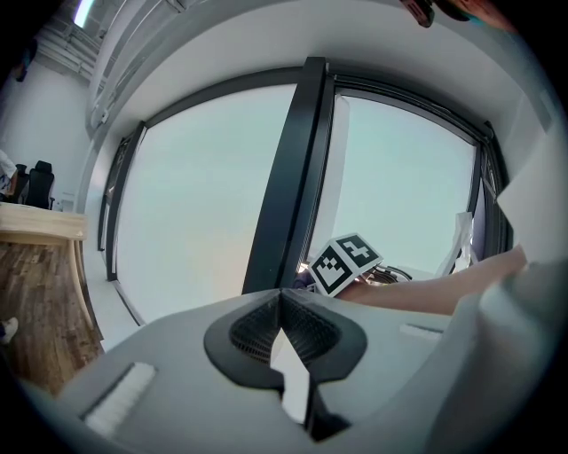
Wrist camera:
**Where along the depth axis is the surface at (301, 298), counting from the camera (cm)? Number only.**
8.8

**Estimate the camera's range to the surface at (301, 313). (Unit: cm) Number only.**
7.9

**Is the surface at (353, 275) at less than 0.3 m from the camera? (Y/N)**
Y

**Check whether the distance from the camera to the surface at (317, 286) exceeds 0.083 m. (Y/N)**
Y

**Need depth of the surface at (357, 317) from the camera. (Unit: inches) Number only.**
2.4

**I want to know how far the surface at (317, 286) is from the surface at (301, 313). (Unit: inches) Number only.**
4.9

